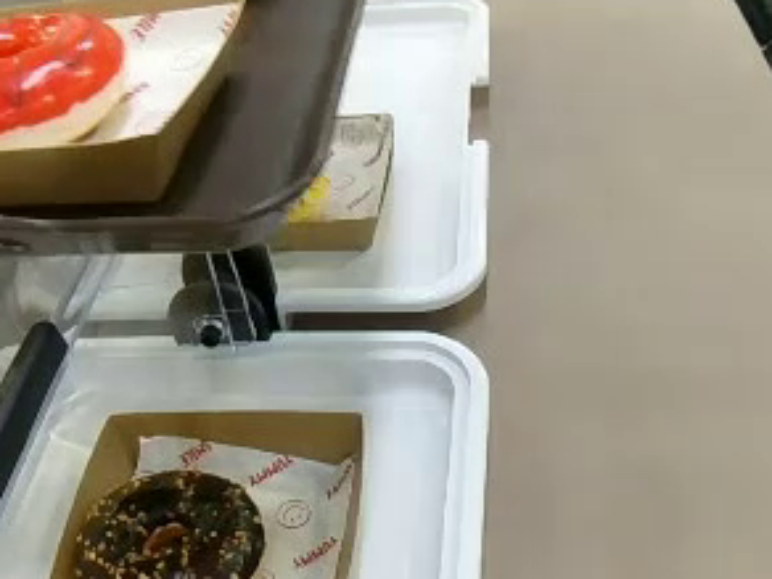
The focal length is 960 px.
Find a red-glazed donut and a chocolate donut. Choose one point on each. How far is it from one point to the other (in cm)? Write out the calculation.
Red-glazed donut: pixel (38, 77), depth ≈ 35.1 cm
Chocolate donut: pixel (173, 543), depth ≈ 45.1 cm
Offset in the image plane ≈ 19.9 cm
Depth offset = 45.1 - 35.1 = 10.0 cm
Total distance = sqrt(offset in the image plane^2 + depth offset^2) = sqrt(19.9^2 + 10.0^2) = 22.3 cm
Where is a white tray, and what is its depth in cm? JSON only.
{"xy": [419, 59], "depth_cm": 80.9}
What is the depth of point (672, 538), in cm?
46.1
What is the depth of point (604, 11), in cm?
86.2
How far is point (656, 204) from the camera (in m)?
0.641
